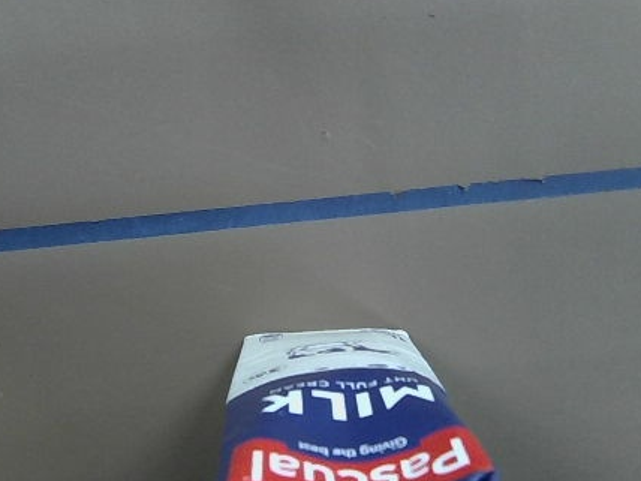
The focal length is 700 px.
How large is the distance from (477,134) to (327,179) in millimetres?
71

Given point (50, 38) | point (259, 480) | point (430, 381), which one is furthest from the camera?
point (50, 38)

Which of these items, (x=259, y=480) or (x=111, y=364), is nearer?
(x=259, y=480)

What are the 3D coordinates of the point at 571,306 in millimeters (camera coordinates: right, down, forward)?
(116, 30, 322)

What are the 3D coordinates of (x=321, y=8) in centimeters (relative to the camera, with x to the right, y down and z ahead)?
(0.0, -10.3, 31.0)

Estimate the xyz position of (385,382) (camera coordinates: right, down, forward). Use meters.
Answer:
(0.019, 0.042, 0.204)

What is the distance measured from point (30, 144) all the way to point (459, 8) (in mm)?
200

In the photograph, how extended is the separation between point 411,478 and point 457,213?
0.18 meters

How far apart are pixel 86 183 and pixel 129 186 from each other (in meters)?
0.02

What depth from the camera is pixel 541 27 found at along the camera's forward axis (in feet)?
1.03

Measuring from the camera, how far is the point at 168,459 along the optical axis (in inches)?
12.56

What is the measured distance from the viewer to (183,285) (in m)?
0.32

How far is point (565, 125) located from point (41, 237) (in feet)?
0.79

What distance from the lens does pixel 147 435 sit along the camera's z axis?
0.32 metres

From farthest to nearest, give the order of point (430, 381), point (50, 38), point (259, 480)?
point (50, 38) > point (430, 381) > point (259, 480)

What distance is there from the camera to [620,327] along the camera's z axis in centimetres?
32.4

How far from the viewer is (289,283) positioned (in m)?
0.32

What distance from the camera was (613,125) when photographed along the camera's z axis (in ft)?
1.04

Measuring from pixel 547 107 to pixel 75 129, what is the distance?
211mm

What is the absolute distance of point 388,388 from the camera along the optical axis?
200 mm

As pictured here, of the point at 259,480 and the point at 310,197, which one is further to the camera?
the point at 310,197

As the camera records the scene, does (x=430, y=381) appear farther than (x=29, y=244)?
No

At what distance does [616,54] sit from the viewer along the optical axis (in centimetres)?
31.6
